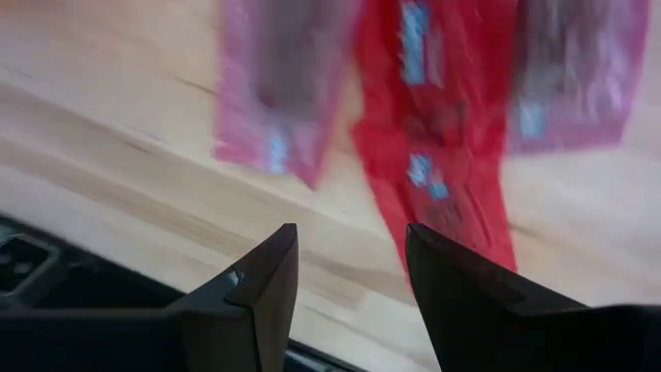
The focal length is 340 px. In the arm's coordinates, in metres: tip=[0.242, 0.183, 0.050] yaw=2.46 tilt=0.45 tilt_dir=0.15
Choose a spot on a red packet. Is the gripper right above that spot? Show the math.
Red packet: pixel (434, 145)
Where the gripper would land: (388, 158)
Error right in the image ~ 0.017 m
Error up in the image ~ 0.010 m
Image right, in the arm's axes = (cos(yaw), sin(yaw)) = (cos(2.46), sin(2.46)) = (-0.777, 0.630)
Image up, in the arm's axes = (-sin(yaw), cos(yaw)) = (-0.630, -0.777)
Move = error right * image right + error up * image up = 0.017 * (-0.777, 0.630) + 0.010 * (-0.630, -0.777) = (-0.020, 0.003) m
Target = tip + move = (0.242, 0.183) + (-0.020, 0.003) = (0.222, 0.186) m
Length of the move = sqrt((-0.020)**2 + 0.003**2) = 0.02022 m
Lined up (within 0.02 m)? 0.02022 >= 0.02, so no
